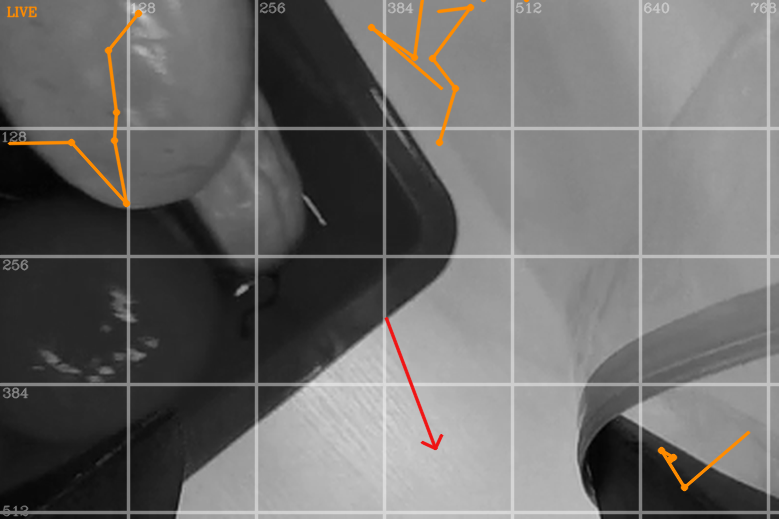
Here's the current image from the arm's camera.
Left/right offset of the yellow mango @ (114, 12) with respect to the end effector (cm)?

Should be 6.0 cm left.

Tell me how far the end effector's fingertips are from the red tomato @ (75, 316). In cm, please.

About 10.0 cm.

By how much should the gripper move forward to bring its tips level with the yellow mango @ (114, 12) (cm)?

Still 7.5 cm.

